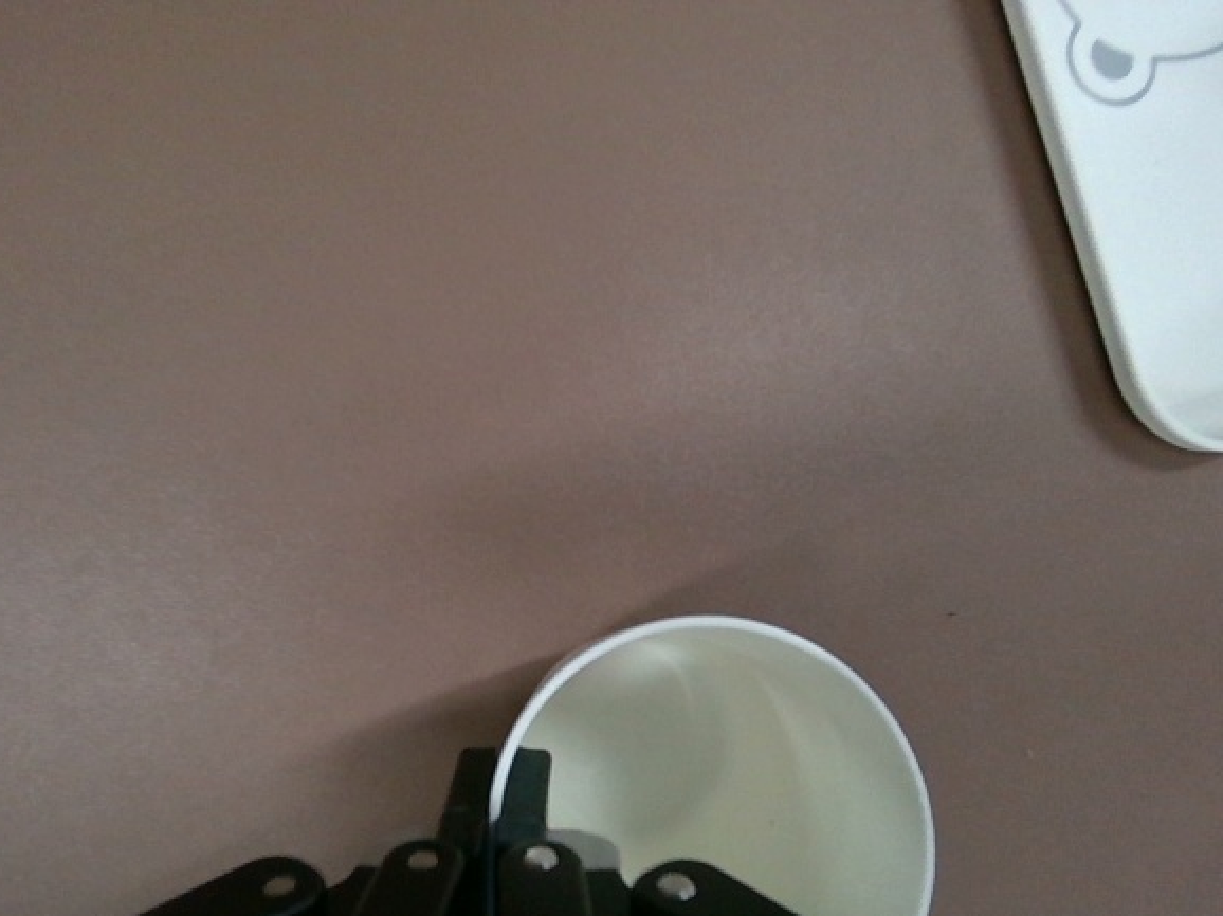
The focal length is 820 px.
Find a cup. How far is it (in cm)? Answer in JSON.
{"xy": [718, 741], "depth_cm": 20.8}
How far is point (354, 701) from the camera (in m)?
0.217
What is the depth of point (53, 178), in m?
0.214
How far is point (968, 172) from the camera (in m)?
0.255
